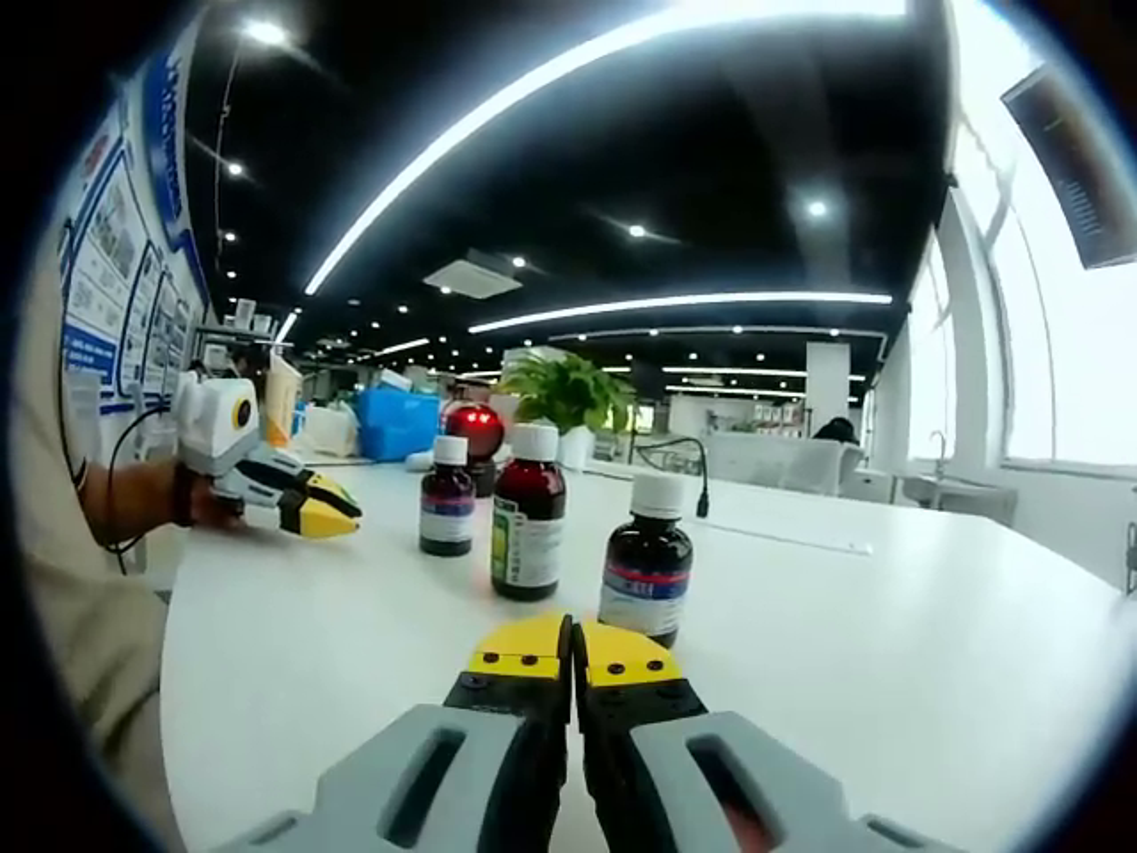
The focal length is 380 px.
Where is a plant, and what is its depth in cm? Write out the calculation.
Pixel: (565, 391)
Edge pixels: (516, 393), (631, 393)
Size in pixels = 631 - 516 = 115 px
Real size ≈ 30.9 cm
Depth = focal length × real size / size in pixels = 380 × 30.9 / 115 = 102.1 cm
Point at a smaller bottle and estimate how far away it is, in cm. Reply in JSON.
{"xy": [649, 558], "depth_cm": 17.4}
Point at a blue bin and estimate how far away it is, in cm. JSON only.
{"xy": [397, 418], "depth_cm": 71.7}
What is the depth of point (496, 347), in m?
5.541
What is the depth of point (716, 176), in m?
2.199
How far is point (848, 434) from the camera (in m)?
2.174
